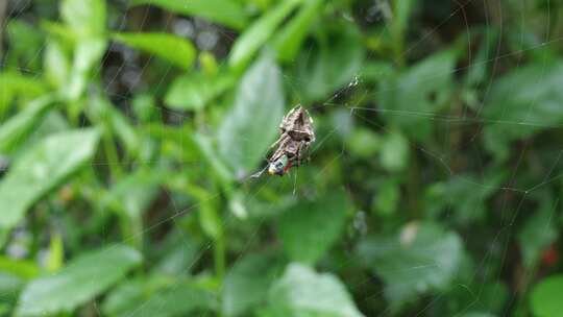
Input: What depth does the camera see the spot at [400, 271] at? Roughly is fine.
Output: 57 cm.
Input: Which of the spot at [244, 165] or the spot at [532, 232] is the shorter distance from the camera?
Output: The spot at [244, 165].
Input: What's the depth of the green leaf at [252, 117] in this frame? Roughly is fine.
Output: 52 cm.
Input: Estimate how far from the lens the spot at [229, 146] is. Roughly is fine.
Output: 52 cm.
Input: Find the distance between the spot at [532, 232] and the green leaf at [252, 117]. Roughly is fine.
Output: 20 cm.
